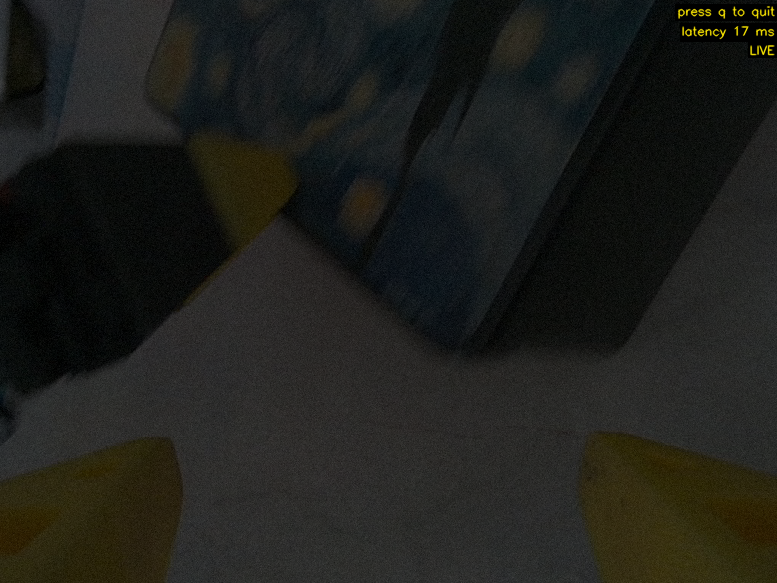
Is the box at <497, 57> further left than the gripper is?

no

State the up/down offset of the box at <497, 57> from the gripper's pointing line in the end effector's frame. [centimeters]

4.8 centimetres up

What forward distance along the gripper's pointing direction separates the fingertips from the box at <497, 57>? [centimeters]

8.8 centimetres

